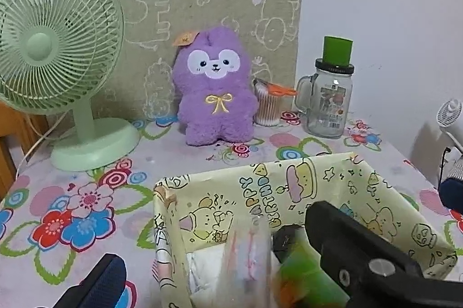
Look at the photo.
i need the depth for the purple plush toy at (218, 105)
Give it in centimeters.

Relative to the camera, the purple plush toy at (218, 105) sits at a depth of 44.4cm.

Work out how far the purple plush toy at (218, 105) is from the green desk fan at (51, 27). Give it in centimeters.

The straight-line distance between the purple plush toy at (218, 105) and the green desk fan at (51, 27) is 28.5cm.

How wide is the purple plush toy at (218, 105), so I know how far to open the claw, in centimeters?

The breadth of the purple plush toy at (218, 105) is about 12.1cm.

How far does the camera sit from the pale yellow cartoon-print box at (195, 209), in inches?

The range from the camera to the pale yellow cartoon-print box at (195, 209) is 9.4in.

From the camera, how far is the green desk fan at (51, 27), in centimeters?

The depth of the green desk fan at (51, 27) is 24.1cm.

